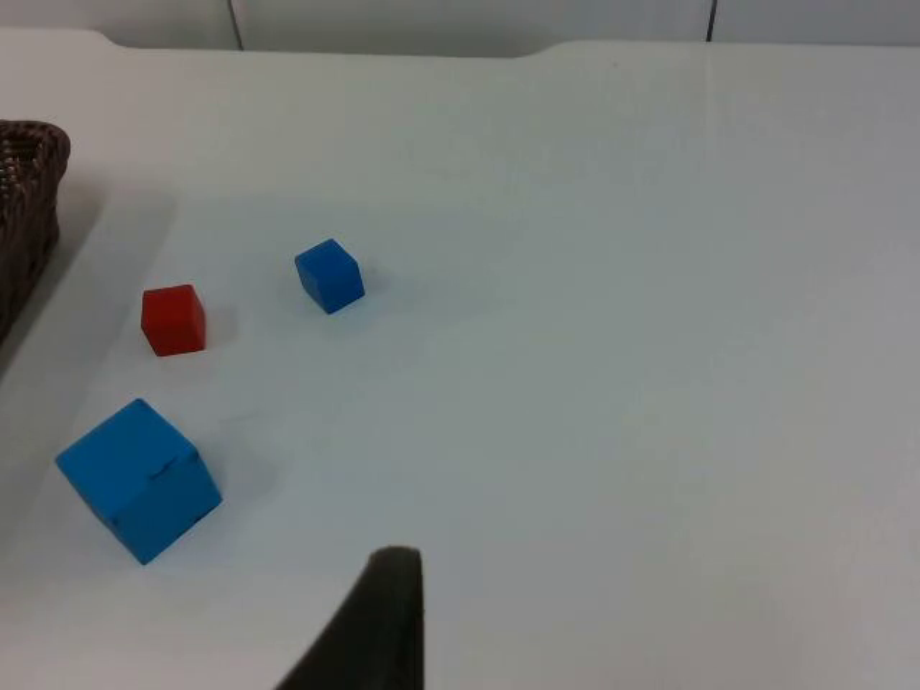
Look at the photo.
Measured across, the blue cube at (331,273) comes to 3.7 centimetres.
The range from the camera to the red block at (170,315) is 51.1 centimetres.
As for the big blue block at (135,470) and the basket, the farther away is the basket.
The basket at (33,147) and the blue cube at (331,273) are 21.5 centimetres apart.
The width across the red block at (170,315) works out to 3.7 centimetres.
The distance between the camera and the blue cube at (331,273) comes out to 52.7 centimetres.
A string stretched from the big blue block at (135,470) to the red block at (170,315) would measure 12.6 centimetres.
